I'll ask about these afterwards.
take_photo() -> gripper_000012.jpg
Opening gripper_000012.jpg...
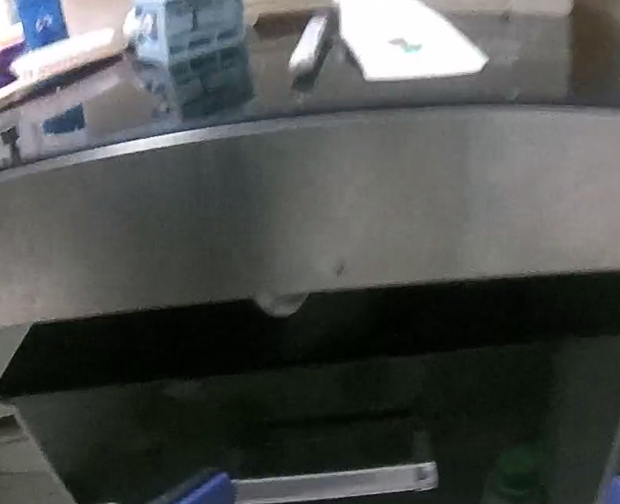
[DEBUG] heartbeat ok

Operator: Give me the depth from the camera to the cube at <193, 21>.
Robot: The cube at <193, 21> lies at roughly 11.9 inches from the camera.
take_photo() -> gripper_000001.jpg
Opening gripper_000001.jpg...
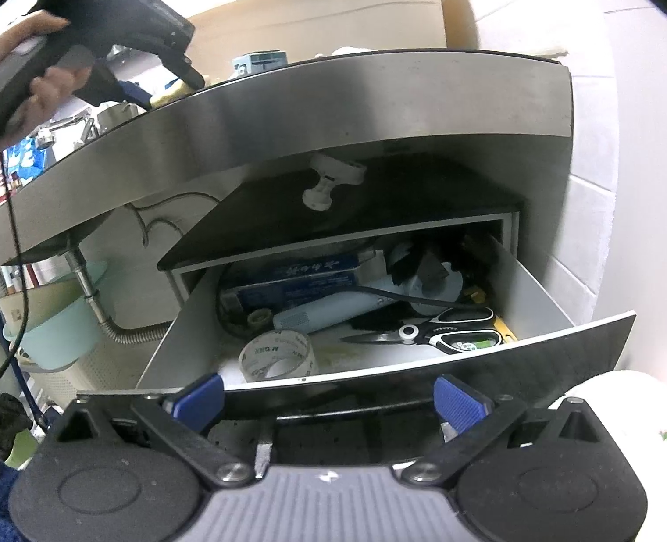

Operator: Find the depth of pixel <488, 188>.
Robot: From the viewpoint of this photo, pixel <488, 188> is 16.1 inches away.
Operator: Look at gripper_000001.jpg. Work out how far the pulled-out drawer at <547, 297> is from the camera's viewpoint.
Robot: The pulled-out drawer at <547, 297> appears at a camera distance of 10.2 inches.
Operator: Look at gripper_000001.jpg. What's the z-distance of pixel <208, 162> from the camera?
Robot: The camera sees pixel <208, 162> at a depth of 9.5 inches.
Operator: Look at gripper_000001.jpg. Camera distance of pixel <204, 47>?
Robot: Relative to the camera, pixel <204, 47> sits at a depth of 13.9 inches.
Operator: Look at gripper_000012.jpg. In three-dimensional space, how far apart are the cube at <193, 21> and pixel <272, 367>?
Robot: The straight-line distance between the cube at <193, 21> and pixel <272, 367> is 8.1 inches.
